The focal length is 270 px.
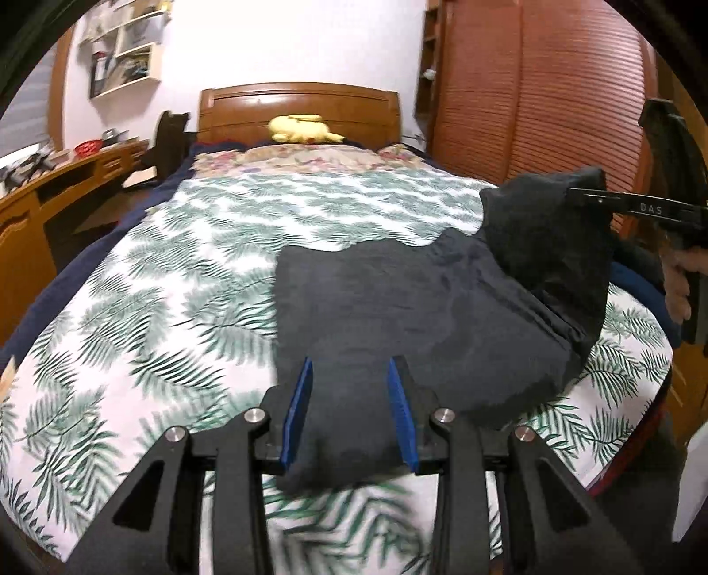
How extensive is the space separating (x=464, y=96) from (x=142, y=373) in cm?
180.7

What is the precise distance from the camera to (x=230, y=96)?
1347 mm

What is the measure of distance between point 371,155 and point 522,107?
93.7 cm

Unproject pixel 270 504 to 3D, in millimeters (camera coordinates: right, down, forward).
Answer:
(-50, 130, 124)

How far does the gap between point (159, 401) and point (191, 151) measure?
1619 mm

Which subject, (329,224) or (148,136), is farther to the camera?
(148,136)

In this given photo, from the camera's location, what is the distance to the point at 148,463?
0.049 m

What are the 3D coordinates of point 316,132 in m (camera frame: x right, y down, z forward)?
(-0.217, -1.015, 1.479)

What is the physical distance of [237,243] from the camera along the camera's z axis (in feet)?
1.484

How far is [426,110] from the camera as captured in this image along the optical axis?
1.670 metres

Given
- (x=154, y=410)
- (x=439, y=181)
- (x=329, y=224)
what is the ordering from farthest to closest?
1. (x=439, y=181)
2. (x=329, y=224)
3. (x=154, y=410)

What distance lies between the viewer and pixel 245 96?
1379mm

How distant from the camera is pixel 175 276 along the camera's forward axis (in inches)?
14.31

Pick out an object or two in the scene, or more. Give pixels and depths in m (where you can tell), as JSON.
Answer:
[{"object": "large black garment", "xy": [421, 319]}, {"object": "yellow plush toy", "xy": [305, 128], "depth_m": 1.447}, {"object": "leaf-print bedspread", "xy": [186, 274], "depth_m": 0.365}, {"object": "wooden headboard", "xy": [301, 106], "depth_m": 1.510}, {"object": "slatted wooden wardrobe", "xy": [553, 97]}]

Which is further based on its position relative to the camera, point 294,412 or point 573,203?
point 573,203

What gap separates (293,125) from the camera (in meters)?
1.410

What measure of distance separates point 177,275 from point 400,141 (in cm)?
196.5

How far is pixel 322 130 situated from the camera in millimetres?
1506
